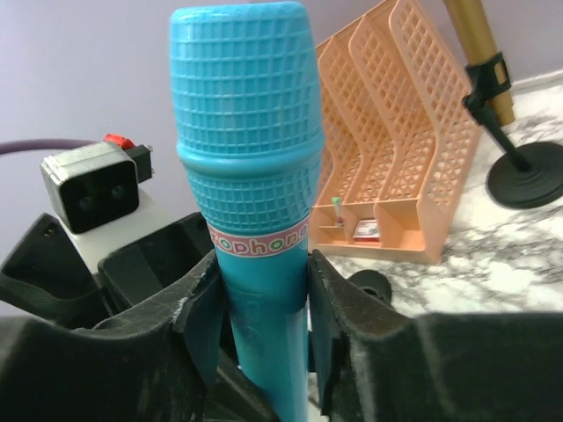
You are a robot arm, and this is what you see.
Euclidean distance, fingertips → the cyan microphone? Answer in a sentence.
That's about 8.2 cm.
